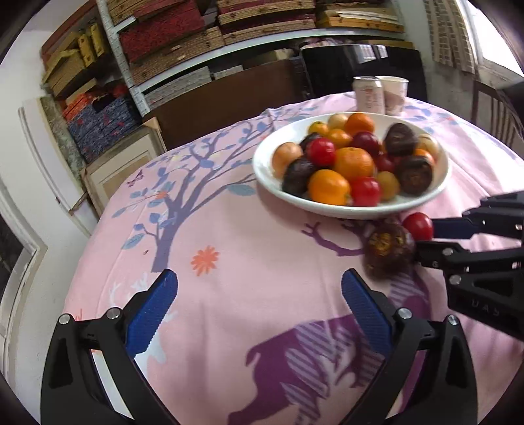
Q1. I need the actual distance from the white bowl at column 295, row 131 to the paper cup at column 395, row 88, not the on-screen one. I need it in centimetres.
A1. 25.4 cm

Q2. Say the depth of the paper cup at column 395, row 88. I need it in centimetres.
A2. 28.0 cm

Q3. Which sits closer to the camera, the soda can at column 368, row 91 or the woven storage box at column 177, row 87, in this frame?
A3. the soda can

